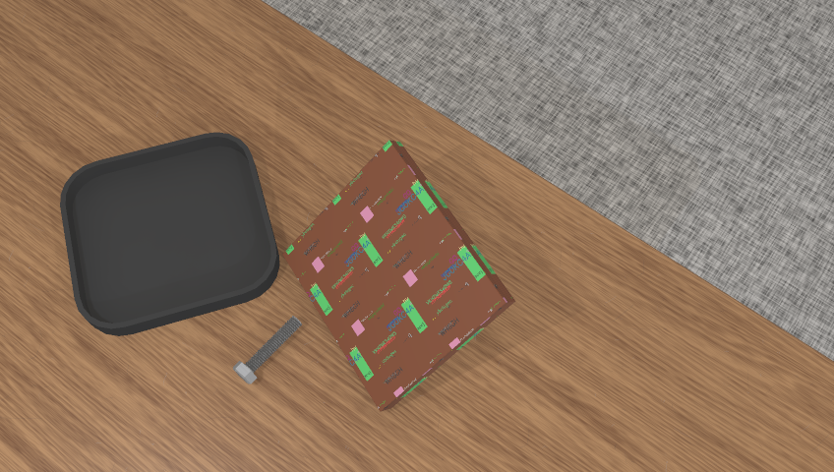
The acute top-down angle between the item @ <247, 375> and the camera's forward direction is 40 deg.
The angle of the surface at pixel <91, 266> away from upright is 90 deg.
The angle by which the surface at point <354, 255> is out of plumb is 50 deg.
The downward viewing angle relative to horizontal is 66 deg.
